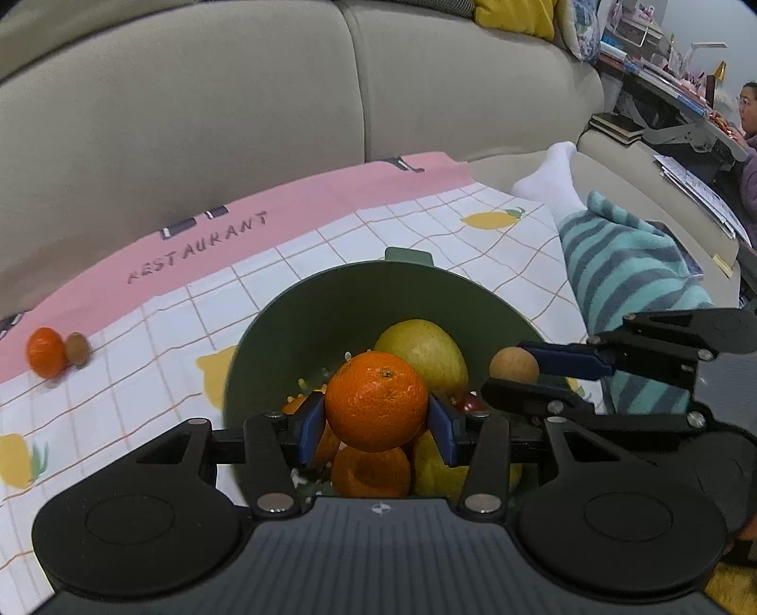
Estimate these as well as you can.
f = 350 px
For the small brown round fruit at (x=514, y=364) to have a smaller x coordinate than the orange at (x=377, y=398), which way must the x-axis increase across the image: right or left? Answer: left
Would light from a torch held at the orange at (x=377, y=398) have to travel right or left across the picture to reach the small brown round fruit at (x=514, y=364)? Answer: right
